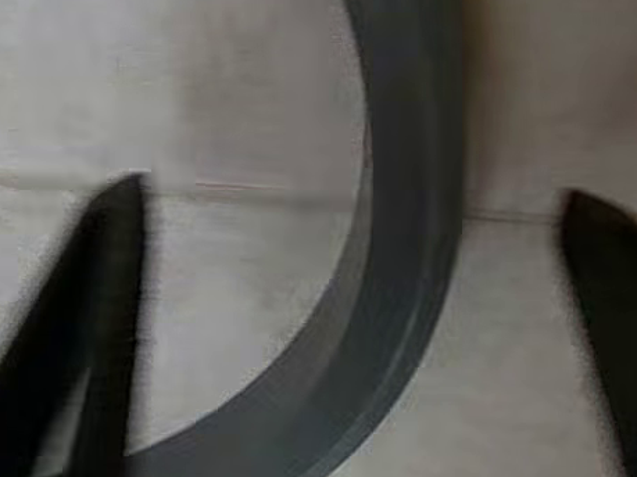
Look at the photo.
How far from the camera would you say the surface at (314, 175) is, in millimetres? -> 137 mm
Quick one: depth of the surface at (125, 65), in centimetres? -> 12 cm
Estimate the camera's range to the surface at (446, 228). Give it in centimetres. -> 14 cm
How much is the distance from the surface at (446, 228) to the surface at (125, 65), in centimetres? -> 5 cm
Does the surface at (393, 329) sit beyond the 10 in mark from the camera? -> no
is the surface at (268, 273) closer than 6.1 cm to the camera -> no
